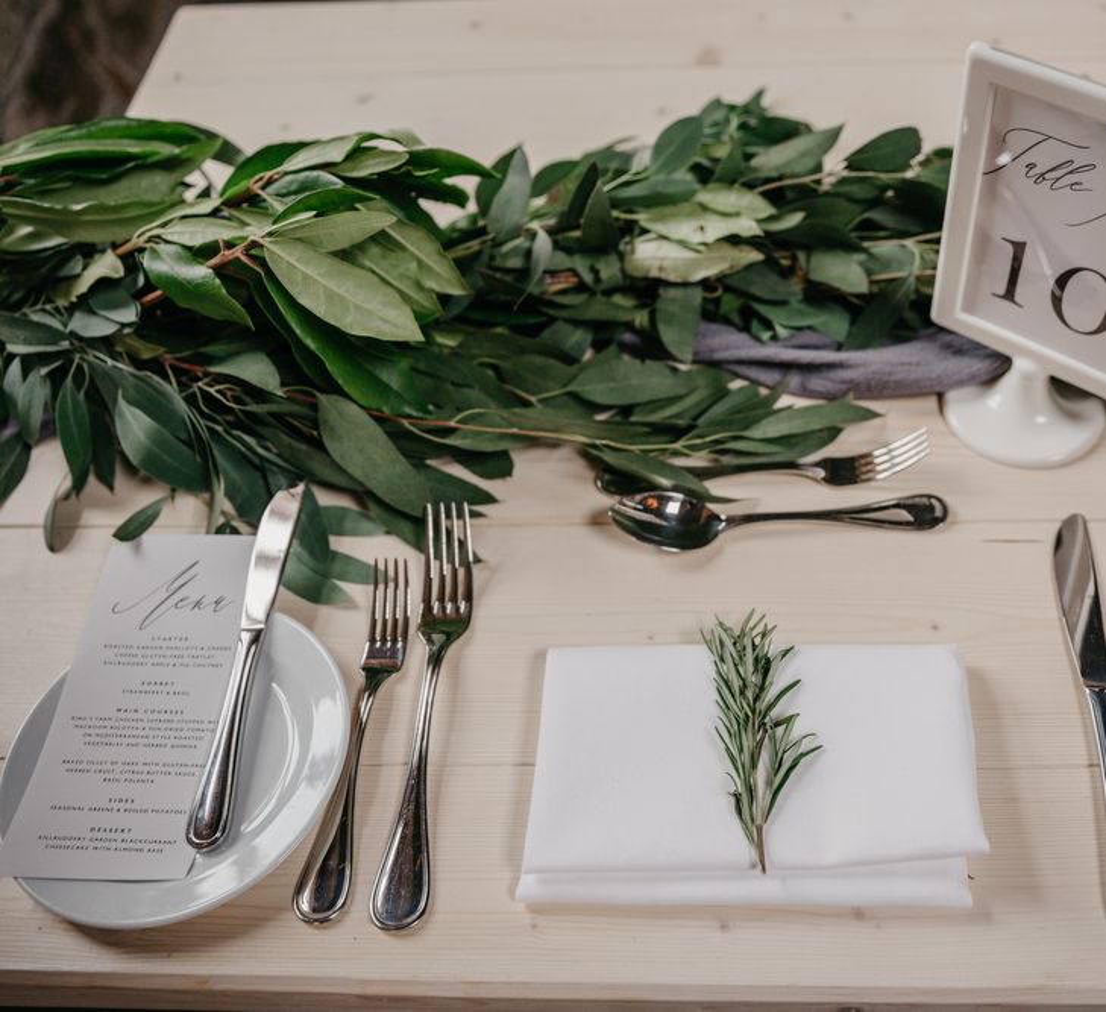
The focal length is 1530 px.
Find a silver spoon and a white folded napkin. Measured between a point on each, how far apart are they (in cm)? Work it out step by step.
Silver spoon: at (706, 522), depth ≈ 81.2 cm
White folded napkin: at (680, 801), depth ≈ 70.4 cm
Difference across the image ≈ 12.9 cm
Depth difference = 81.2 − 70.4 = 10.8 cm
Straight-line distance = √(difference across the image² + depth difference²) = √(12.9² + 10.8²) = 16.8 cm
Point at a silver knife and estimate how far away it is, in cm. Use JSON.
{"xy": [241, 669], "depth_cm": 75.5}
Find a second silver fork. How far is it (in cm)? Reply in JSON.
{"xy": [439, 638], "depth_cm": 77.9}
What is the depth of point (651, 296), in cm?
90.7
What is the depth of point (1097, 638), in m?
0.746
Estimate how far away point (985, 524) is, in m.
0.807
